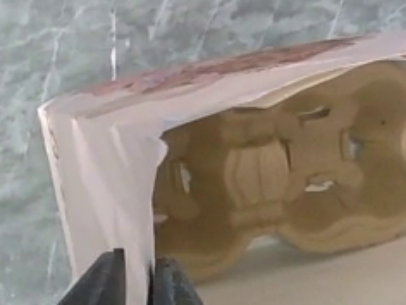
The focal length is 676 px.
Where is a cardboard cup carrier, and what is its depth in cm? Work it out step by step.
Position in the image: (298, 176)
Edge pixels: (274, 104), (310, 251)
Size in pixels = √((310 - 274)² + (251 - 104)²) = 151 px
Actual size ≈ 8.6 cm
Distance from the camera = focal length × actual size / size in pixels = 676 × 8.6 / 151 = 38.5 cm
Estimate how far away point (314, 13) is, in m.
0.42
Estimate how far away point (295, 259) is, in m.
0.39
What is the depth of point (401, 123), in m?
0.38
